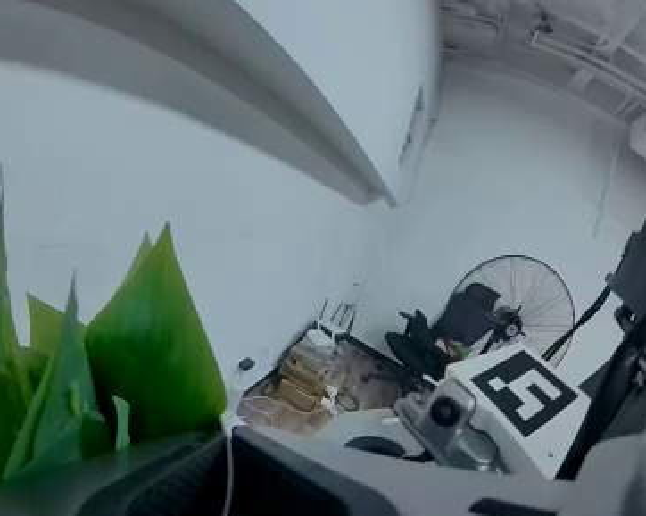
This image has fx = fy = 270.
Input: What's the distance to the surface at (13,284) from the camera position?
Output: Around 9.3in.
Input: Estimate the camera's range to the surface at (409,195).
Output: 99.3in.
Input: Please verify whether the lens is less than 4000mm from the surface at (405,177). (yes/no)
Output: yes
